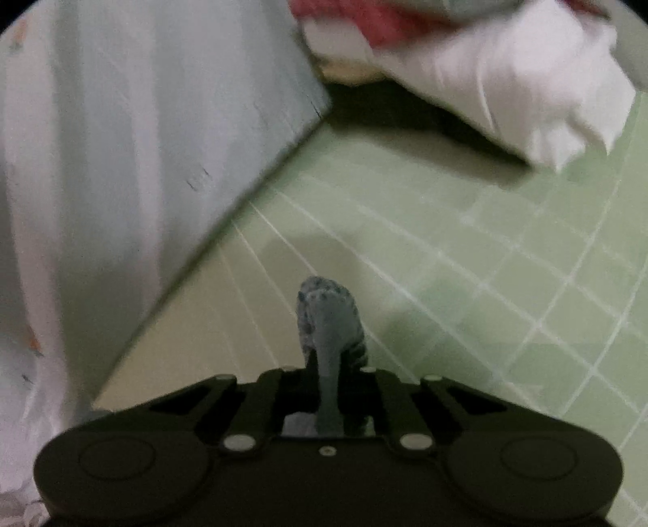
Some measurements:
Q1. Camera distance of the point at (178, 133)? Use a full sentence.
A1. The point at (178, 133) is at a depth of 292 millimetres.

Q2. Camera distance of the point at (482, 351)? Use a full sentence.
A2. The point at (482, 351) is at a depth of 161 millimetres.

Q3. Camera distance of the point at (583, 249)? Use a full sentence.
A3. The point at (583, 249) is at a depth of 148 millimetres.

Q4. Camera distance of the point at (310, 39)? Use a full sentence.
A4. The point at (310, 39) is at a depth of 268 millimetres.

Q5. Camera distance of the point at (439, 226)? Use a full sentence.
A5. The point at (439, 226) is at a depth of 225 millimetres.

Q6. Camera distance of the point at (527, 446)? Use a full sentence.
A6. The point at (527, 446) is at a depth of 46 millimetres.

